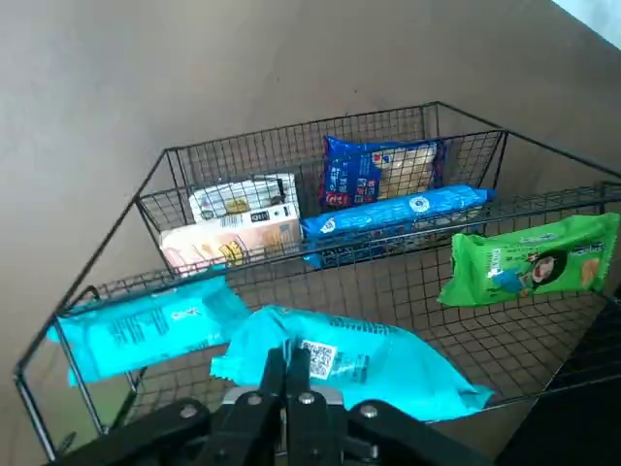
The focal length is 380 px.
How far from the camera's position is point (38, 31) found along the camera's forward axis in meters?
0.53

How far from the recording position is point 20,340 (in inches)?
24.89

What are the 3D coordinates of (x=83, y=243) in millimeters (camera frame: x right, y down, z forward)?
(-369, 14, 604)

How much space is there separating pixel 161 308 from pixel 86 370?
0.07m

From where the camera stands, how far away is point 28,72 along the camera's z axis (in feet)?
1.76

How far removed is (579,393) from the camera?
2.466 feet

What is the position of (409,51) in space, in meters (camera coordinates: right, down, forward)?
(0.153, -0.285, 0.582)

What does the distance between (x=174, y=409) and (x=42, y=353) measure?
2.317ft

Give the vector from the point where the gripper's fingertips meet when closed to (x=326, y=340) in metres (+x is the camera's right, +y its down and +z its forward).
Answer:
(0.015, -0.009, 0.007)

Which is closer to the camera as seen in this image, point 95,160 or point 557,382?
point 95,160

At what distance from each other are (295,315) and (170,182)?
492 mm

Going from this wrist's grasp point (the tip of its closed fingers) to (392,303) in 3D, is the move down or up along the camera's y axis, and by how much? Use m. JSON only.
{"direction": "down", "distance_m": 0.070}

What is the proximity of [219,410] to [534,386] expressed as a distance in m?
0.87

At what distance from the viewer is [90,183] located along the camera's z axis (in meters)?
0.58

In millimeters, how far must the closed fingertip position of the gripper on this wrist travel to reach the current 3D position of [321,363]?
13

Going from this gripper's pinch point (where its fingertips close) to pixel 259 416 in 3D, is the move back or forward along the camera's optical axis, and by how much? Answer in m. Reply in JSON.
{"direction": "back", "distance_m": 0.056}

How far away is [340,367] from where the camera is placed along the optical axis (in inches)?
6.26

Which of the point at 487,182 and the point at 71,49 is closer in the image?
the point at 71,49

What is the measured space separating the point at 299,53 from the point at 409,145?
0.22m

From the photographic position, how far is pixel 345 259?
1.548ft

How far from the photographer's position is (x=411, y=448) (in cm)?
8.7

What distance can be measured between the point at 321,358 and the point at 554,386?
0.83 m

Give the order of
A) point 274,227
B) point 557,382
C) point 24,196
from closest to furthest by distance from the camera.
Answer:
point 274,227, point 24,196, point 557,382

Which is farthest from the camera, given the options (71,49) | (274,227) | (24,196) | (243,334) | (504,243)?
(24,196)

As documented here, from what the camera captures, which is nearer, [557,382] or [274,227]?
[274,227]

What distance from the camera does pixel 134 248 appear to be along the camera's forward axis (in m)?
0.61

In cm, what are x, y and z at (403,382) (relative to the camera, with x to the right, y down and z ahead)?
(3.8, 6.2, 15.8)
